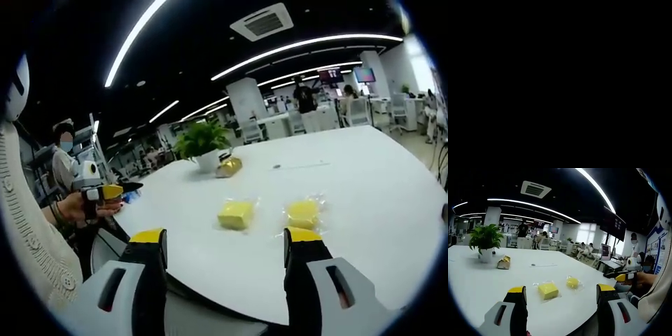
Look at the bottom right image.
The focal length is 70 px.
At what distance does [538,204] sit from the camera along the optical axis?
11.440 ft

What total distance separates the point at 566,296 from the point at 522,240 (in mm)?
2823

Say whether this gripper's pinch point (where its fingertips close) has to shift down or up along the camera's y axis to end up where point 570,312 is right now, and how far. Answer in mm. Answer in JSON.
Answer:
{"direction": "down", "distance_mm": 221}

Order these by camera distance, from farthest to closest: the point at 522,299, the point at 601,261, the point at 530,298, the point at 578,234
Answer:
the point at 578,234 → the point at 601,261 → the point at 530,298 → the point at 522,299

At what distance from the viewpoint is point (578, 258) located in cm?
412.5

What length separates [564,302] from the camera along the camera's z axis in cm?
30.6

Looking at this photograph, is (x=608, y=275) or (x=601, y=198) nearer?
(x=608, y=275)

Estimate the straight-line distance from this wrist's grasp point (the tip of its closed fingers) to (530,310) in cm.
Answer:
24.5

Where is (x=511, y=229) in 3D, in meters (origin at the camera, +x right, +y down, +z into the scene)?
(-3.648, -1.635, 4.401)

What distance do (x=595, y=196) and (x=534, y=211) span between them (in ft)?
14.787

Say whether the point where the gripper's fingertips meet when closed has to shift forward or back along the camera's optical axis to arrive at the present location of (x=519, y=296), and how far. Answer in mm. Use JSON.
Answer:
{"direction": "back", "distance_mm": 55}

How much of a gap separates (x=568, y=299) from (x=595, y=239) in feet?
17.531

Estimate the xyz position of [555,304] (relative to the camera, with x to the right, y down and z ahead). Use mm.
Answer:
(-28, 247, 289)

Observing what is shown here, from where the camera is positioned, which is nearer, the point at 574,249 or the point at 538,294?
the point at 538,294

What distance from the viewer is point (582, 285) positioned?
49.4 cm

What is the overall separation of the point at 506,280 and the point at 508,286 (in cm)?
5.6

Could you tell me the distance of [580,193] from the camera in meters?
2.156

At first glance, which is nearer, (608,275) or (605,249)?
(608,275)

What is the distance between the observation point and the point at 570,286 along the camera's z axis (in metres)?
0.442

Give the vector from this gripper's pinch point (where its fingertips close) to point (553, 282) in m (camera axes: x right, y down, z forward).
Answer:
(-0.049, 0.154, 0.347)

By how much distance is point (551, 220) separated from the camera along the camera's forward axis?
644.0 cm

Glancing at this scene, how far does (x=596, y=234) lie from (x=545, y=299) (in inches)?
217.04

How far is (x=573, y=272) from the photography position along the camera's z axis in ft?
2.278

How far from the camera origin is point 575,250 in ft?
15.315

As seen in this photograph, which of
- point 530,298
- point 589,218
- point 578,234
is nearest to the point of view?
point 530,298

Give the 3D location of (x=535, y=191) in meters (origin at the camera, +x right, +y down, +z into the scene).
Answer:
(-0.930, -2.109, 1.845)

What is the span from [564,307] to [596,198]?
132.49 inches
